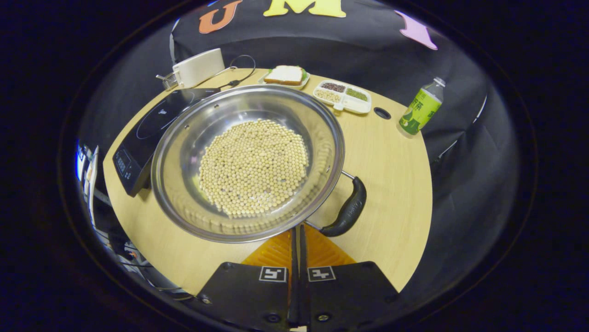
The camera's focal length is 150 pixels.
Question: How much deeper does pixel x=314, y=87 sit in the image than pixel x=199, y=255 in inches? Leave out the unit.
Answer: 9.7

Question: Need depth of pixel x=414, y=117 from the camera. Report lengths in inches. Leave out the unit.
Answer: 9.6

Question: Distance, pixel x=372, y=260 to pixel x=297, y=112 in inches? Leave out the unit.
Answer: 11.3

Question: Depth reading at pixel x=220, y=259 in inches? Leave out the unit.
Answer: 6.2

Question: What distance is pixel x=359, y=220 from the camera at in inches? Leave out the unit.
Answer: 7.9

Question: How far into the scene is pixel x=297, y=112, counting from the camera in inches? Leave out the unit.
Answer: 8.4

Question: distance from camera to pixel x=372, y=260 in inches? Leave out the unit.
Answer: 6.5

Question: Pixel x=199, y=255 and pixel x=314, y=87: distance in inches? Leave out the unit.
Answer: 21.7

